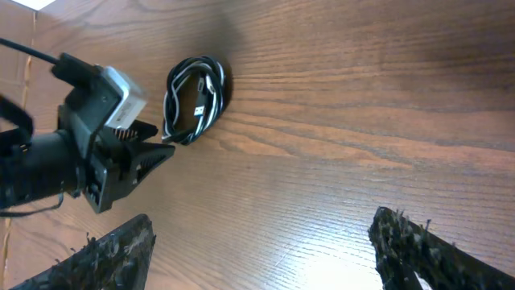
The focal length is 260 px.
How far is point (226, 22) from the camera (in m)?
0.34
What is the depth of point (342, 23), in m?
0.25
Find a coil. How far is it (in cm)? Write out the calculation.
Location: (197, 97)
Edge pixels: (191, 143), (202, 57)
Apparent size = √((202 - 191)² + (143 - 57)²) = 87 px
Actual size ≈ 11.3 cm
Depth = focal length × actual size / apparent size = 260 × 11.3 / 87 = 33.8 cm
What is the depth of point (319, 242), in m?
0.25
